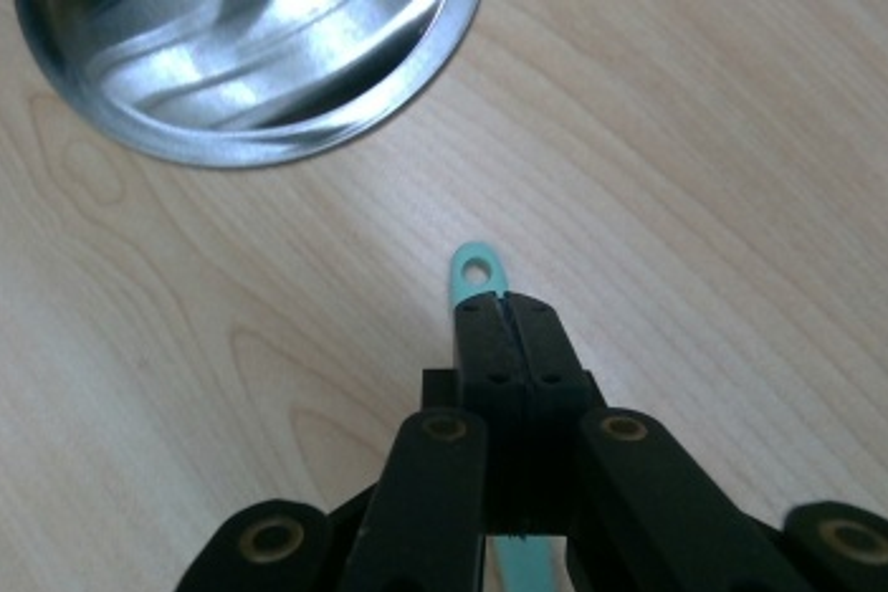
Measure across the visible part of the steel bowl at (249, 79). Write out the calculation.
Physical size ≈ 11.1 cm
Edges: (51, 84), (426, 84)
Size in the image = 426 − 51 = 375 px
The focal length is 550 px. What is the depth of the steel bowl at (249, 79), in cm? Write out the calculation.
Depth = focal length × physical size ÷ size in the image = 550 × 11.1 ÷ 375 = 16.3 cm
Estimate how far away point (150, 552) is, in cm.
14.3
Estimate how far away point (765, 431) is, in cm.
14.5
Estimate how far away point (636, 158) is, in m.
0.16
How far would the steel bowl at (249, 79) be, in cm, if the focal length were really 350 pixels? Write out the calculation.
Depth = focal length × physical size ÷ size in the image = 350 × 11.1 ÷ 375 = 10.4 cm
